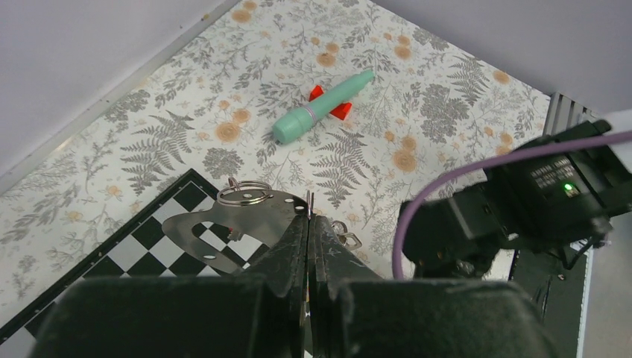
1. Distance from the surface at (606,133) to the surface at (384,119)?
40.1 centimeters
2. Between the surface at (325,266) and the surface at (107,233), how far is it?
46.3 centimeters
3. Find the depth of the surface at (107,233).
44.0 centimeters
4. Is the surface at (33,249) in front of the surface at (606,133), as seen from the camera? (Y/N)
N
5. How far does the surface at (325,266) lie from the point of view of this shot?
8.5 centimeters
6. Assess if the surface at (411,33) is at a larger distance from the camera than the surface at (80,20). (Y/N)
Y
